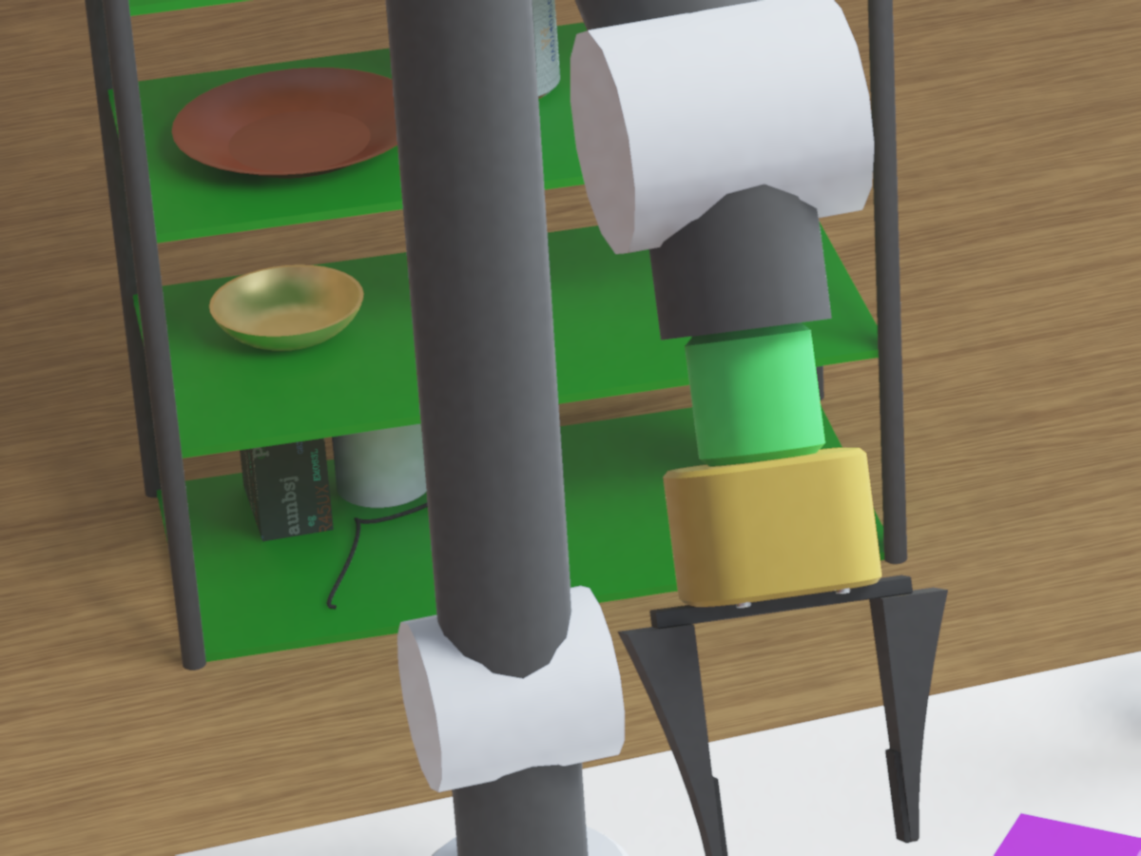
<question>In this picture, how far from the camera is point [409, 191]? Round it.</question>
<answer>~6 ft</answer>
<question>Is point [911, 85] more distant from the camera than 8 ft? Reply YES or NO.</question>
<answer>YES</answer>
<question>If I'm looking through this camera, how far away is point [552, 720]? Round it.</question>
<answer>~6 ft</answer>
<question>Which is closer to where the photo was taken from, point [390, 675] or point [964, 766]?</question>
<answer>Point [964, 766]</answer>
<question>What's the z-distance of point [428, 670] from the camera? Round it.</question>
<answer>~6 ft</answer>
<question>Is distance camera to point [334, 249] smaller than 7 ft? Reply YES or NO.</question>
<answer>NO</answer>
